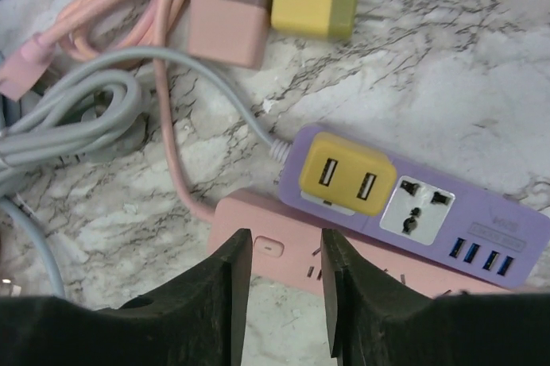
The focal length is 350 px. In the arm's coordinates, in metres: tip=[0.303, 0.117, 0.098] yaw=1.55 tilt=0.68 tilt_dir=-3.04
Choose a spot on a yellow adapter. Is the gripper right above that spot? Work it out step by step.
Yellow adapter: at (349, 172)
Spot straight below the gripper: (300, 205)
Error right in the picture ≈ 0.029 m
Error up in the picture ≈ 0.021 m
Picture right, in the arm's axes = (cos(yaw), sin(yaw)) = (cos(1.55), sin(1.55)) = (0.021, 1.000)
Picture up, in the arm's axes = (-sin(yaw), cos(yaw)) = (-1.000, 0.021)
Move = error right × picture right + error up × picture up = 0.029 × (0.021, 1.000) + 0.021 × (-1.000, 0.021) = (-0.020, 0.029) m
Goal = tip + move = (0.303, 0.117) + (-0.020, 0.029) = (0.283, 0.146) m
Length of the move = √((-0.020)² + 0.029²) = 0.035 m
Lined up (within 0.02 m)? 0.035 ≥ 0.02, so no
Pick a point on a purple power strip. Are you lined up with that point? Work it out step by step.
Purple power strip: at (485, 236)
Spot straight below the gripper: (300, 205)
Error right in the picture ≈ 0.108 m
Error up in the picture ≈ -0.018 m
Picture right, in the arm's axes = (cos(yaw), sin(yaw)) = (cos(1.55), sin(1.55)) = (0.021, 1.000)
Picture up, in the arm's axes = (-sin(yaw), cos(yaw)) = (-1.000, 0.021)
Move = error right × picture right + error up × picture up = 0.108 × (0.021, 1.000) + (-0.018) × (-1.000, 0.021) = (0.020, 0.108) m
Goal = tip + move = (0.303, 0.117) + (0.020, 0.108) = (0.323, 0.225) m
Length of the move = √(0.020² + 0.108²) = 0.110 m
Lined up (within 0.02 m)? 0.110 ≥ 0.02, so no
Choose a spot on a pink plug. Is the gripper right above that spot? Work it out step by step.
Pink plug: at (21, 71)
Spot straight below the gripper: (300, 205)
Error right in the picture ≈ -0.158 m
Error up in the picture ≈ 0.077 m
Picture right, in the arm's axes = (cos(yaw), sin(yaw)) = (cos(1.55), sin(1.55)) = (0.021, 1.000)
Picture up, in the arm's axes = (-sin(yaw), cos(yaw)) = (-1.000, 0.021)
Move = error right × picture right + error up × picture up = -0.158 × (0.021, 1.000) + 0.077 × (-1.000, 0.021) = (-0.080, -0.156) m
Goal = tip + move = (0.303, 0.117) + (-0.080, -0.156) = (0.223, -0.039) m
Length of the move = √((-0.080)² + (-0.156)²) = 0.175 m
Lined up (within 0.02 m)? 0.175 ≥ 0.02, so no
